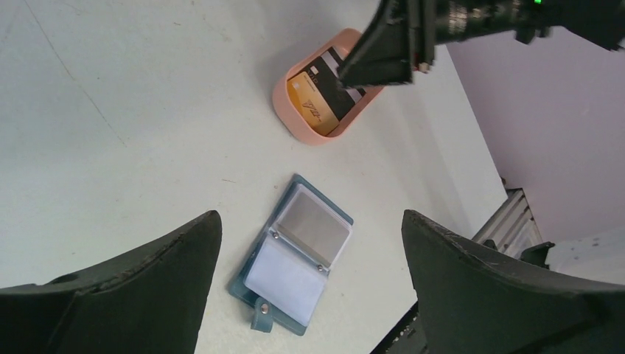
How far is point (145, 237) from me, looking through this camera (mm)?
292 millimeters
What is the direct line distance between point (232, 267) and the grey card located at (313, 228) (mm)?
104 millimeters
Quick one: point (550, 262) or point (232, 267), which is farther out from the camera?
Point (550, 262)
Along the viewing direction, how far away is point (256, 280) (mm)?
325 millimeters
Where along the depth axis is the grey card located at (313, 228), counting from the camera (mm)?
381 millimeters
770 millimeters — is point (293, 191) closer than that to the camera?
Yes
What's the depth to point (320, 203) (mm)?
393 millimeters
